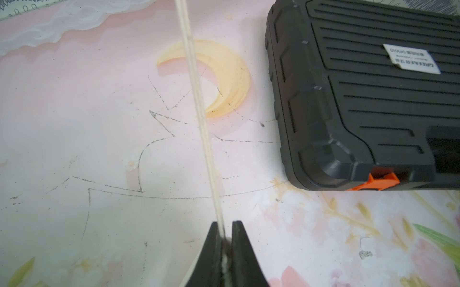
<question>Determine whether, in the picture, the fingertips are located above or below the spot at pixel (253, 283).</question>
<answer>The fingertips appear above the spot at pixel (253, 283) in the picture.</answer>
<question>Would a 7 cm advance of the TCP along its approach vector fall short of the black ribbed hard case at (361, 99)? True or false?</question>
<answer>true</answer>
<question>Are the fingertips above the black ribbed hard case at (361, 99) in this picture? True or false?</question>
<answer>False.</answer>
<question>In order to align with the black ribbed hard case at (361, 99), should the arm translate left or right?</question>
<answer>Right, that's it.</answer>
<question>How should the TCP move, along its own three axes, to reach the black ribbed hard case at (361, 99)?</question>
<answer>It's 14.5 cm right, 4.6 cm up and 11.1 cm forward.</answer>
